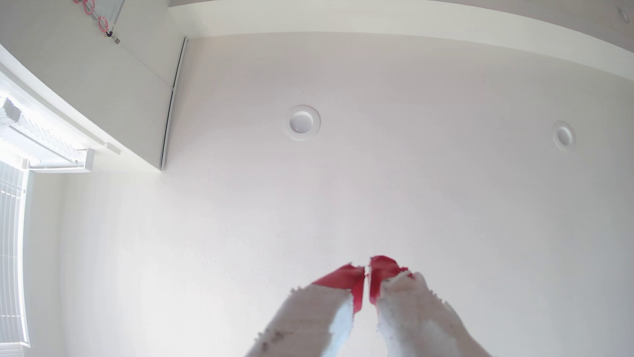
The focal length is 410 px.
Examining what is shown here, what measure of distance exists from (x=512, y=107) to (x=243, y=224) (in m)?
0.60

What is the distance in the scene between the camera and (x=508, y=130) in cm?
77.0

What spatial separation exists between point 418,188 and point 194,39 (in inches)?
23.61

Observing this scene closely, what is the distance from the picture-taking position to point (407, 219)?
74.4cm

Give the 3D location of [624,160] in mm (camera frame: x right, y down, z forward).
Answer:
(717, -66, 744)

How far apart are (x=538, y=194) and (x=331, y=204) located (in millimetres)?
424

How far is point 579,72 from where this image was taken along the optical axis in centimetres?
79.4

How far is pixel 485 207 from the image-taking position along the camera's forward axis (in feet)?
2.43

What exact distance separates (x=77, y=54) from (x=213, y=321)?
55.0 cm

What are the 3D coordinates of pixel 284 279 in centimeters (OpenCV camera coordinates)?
(-9.0, 17.1, 73.1)

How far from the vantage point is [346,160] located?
2.531ft

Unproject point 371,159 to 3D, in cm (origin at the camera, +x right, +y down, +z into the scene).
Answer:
(7.2, -5.1, 76.9)

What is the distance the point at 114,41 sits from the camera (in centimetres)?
54.6

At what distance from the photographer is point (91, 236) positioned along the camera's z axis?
770 mm

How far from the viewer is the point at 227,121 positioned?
79.9 centimetres

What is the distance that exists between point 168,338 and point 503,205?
0.73m

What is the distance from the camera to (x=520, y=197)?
74.1 cm

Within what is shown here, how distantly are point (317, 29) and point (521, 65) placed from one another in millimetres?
467
